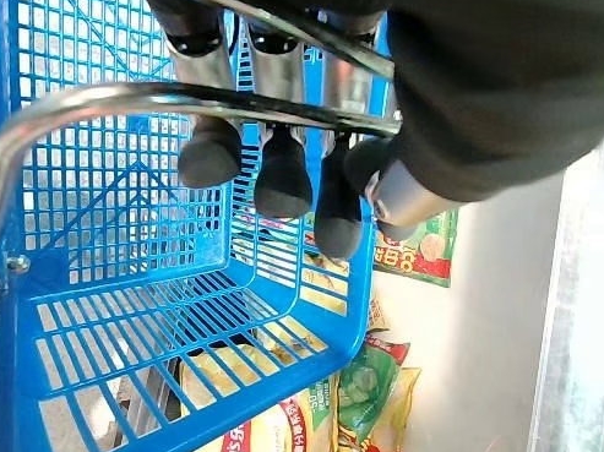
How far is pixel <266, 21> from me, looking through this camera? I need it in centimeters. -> 8 cm.
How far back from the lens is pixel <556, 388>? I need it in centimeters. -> 24 cm.
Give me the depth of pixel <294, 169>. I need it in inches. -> 5 in.
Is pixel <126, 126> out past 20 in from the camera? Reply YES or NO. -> NO.
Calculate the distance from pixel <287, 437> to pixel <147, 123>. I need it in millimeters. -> 412 mm.
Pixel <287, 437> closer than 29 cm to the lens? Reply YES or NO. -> NO.
